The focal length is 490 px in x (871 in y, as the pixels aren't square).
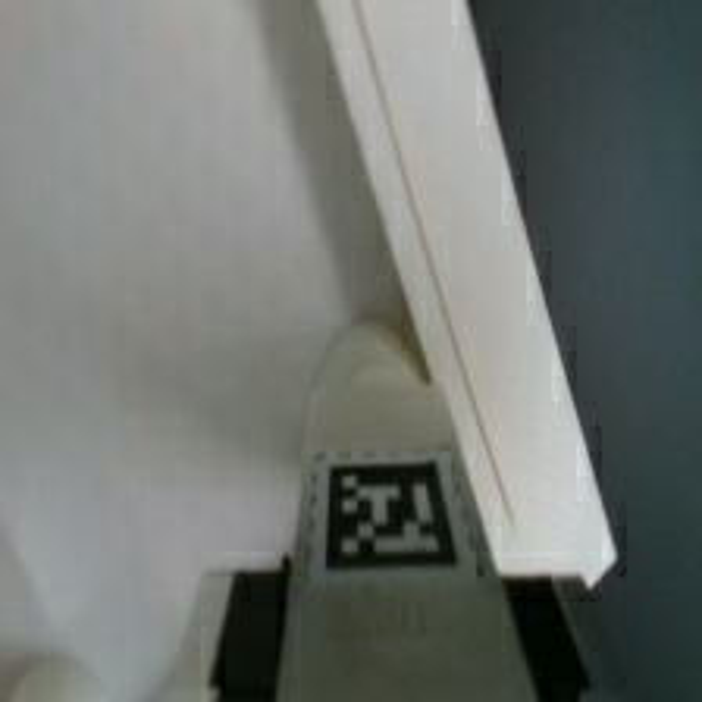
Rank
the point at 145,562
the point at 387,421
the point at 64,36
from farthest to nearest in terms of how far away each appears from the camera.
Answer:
the point at 145,562 → the point at 64,36 → the point at 387,421

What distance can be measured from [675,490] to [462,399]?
8.7cm

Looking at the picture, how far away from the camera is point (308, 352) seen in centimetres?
14.1

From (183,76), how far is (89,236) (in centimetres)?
3.6

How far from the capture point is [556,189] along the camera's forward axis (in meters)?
0.141

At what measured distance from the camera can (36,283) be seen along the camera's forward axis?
13.5 centimetres

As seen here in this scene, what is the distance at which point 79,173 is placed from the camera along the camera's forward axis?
13.2 centimetres

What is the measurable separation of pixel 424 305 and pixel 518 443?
31 millimetres

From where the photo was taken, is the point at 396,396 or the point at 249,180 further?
the point at 249,180

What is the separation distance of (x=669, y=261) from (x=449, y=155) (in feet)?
0.265

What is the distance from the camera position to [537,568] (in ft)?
0.411

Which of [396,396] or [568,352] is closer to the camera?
[396,396]

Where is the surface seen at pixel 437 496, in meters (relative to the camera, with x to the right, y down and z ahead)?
(0.012, 0.013, 0.076)

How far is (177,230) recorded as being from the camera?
135 millimetres

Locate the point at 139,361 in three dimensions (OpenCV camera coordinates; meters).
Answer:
(-0.061, 0.003, 0.140)

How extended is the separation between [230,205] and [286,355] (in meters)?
0.028

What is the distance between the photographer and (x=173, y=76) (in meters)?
0.129

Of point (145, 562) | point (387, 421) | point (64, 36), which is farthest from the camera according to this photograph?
point (145, 562)

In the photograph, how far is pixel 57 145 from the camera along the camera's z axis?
13.0 centimetres

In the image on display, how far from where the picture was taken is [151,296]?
0.137 metres

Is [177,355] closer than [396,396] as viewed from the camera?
No

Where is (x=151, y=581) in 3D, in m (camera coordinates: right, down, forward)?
(-0.061, 0.040, 0.149)

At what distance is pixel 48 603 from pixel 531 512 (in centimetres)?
13.9
